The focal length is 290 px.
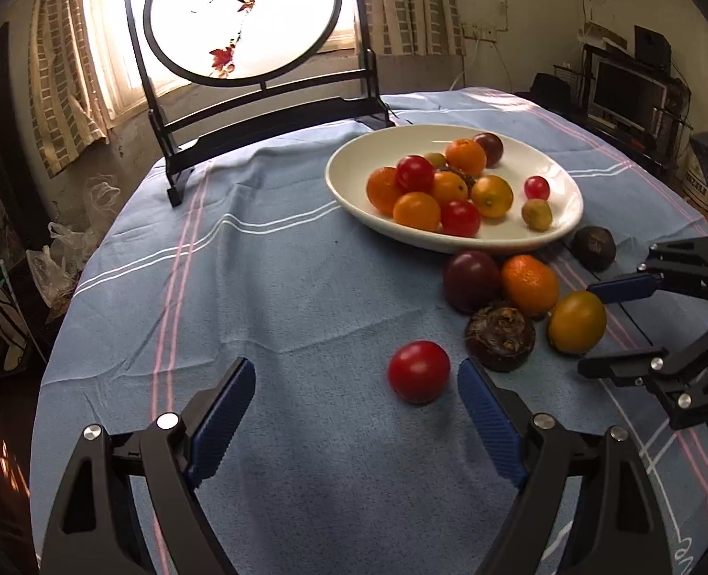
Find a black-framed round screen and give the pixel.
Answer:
[245, 27]

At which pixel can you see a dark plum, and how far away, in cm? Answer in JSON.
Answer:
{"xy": [471, 281], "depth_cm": 16.2}

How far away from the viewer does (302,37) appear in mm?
317

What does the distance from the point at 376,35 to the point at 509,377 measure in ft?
3.549

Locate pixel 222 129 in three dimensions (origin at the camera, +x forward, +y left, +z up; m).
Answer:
(0.375, 0.205, 0.244)

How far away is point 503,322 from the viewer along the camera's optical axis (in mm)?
148

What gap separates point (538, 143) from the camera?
1.231 feet

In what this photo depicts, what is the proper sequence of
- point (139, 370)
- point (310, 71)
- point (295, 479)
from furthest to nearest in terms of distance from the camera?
point (310, 71)
point (139, 370)
point (295, 479)

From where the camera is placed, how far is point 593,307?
0.127 metres

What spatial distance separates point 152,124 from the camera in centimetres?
30.0

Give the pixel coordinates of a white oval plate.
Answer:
[360, 194]

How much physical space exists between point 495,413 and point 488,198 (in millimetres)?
182

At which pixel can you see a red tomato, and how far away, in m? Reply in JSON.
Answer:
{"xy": [418, 371], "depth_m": 0.132}

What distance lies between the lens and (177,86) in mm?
738

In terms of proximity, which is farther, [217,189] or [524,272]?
[217,189]

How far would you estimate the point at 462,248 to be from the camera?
178mm

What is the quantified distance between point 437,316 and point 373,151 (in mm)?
227

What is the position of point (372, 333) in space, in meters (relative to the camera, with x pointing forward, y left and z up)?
(0.174, -0.011, -0.028)

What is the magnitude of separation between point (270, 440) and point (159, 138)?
1.404ft

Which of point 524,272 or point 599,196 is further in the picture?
point 599,196

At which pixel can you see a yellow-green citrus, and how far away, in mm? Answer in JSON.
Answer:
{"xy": [577, 321], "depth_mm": 127}

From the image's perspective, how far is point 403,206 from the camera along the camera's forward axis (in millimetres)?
201
